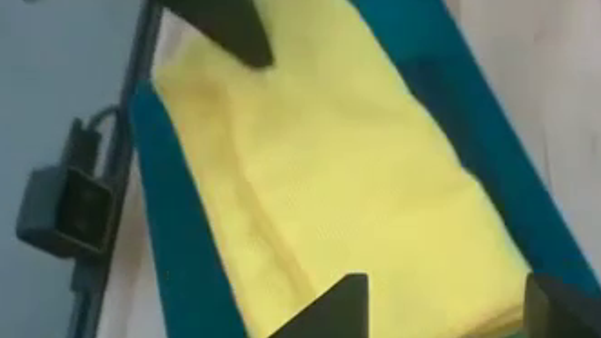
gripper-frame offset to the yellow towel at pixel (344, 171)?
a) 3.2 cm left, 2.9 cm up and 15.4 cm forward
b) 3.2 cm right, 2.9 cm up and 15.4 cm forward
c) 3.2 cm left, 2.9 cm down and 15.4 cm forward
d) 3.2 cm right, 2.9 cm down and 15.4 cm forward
c

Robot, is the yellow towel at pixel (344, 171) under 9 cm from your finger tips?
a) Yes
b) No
b

